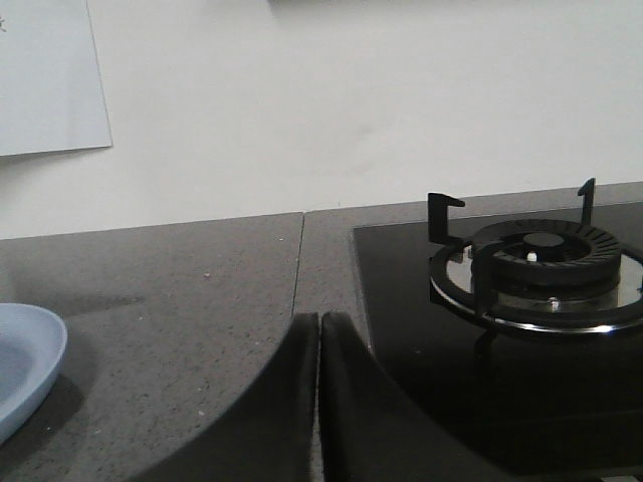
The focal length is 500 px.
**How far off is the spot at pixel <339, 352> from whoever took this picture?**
Depth: 10 centimetres.

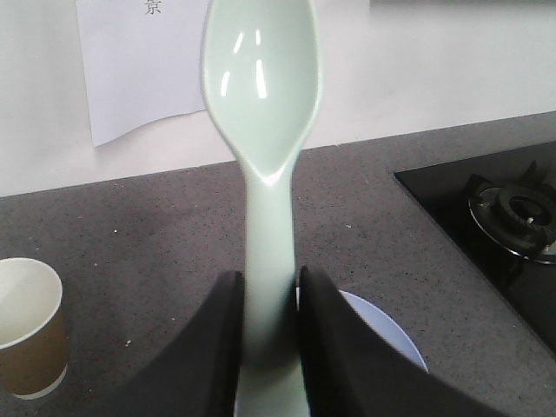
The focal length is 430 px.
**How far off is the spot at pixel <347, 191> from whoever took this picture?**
Depth: 72 centimetres.

